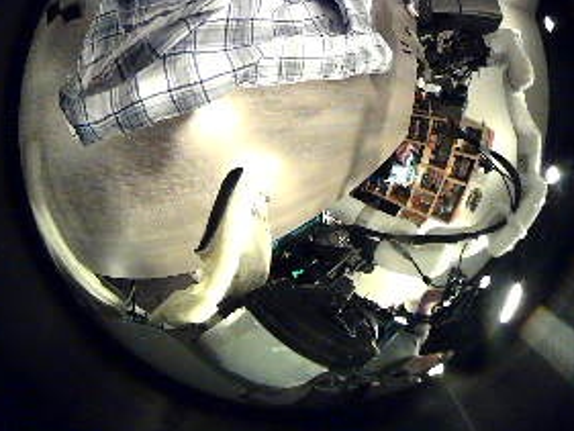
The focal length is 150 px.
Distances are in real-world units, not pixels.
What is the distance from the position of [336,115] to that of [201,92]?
246mm

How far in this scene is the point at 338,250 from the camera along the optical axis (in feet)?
1.940

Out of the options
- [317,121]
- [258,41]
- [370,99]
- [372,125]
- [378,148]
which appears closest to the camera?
[258,41]

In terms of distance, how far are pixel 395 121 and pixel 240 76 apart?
623 millimetres

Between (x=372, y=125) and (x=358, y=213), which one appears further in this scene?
(x=358, y=213)

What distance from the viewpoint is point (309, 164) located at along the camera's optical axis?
0.919 ft

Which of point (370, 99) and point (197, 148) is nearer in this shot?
point (197, 148)

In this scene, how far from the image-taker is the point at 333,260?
0.554m

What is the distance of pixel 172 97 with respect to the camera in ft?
0.300

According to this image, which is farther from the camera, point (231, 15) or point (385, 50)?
point (385, 50)

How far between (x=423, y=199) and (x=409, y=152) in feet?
4.069

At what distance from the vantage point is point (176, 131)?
5.23 inches

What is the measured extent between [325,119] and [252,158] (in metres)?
0.154

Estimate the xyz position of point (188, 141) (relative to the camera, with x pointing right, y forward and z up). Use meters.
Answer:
(-0.114, 0.148, 0.069)

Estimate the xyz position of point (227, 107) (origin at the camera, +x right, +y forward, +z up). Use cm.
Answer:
(-7.4, 14.3, 11.5)

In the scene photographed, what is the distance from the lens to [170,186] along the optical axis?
171 mm

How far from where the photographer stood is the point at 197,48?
6.8 centimetres

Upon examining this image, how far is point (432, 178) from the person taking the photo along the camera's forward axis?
5.698 feet

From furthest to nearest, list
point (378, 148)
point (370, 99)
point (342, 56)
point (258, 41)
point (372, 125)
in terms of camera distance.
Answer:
point (378, 148)
point (372, 125)
point (370, 99)
point (342, 56)
point (258, 41)

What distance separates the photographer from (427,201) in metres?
2.078

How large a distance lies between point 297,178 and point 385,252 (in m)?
0.371

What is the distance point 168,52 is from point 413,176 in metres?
1.953

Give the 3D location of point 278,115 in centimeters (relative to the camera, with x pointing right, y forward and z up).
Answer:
(-1.4, 18.3, 13.4)
